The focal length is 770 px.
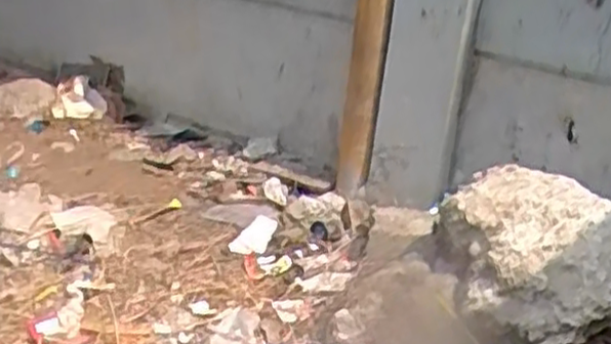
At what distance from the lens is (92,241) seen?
148.8cm

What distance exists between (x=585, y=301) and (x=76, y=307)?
835 millimetres

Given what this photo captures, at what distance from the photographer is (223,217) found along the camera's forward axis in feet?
5.588

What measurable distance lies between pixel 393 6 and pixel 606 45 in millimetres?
431

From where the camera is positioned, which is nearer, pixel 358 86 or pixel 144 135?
pixel 358 86

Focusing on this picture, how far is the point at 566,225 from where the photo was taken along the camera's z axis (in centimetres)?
120.3

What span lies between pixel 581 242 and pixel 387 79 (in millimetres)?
657

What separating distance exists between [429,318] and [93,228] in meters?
0.697

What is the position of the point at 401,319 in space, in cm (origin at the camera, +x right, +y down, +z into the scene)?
(15.3, 23.7, 124.2)

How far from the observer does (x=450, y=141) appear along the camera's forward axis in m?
1.664

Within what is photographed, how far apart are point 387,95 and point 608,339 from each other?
718mm

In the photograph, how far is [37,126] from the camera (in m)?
1.995

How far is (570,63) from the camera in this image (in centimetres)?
150.3

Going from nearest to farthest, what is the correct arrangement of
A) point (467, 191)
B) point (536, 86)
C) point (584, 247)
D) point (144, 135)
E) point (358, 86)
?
point (584, 247) → point (467, 191) → point (536, 86) → point (358, 86) → point (144, 135)

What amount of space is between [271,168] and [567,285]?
884 mm

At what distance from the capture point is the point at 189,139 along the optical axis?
205.7cm

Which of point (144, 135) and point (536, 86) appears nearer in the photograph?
point (536, 86)

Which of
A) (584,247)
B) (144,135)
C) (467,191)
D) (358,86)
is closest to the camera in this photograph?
(584,247)

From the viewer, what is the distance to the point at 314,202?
5.861ft

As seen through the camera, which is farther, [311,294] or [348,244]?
[348,244]

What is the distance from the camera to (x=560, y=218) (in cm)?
122.0

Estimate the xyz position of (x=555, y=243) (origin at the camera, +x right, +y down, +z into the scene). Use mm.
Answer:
(381, 109, 1187)

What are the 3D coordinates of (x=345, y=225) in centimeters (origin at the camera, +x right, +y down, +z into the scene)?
(8.8, 11.7, 168.5)
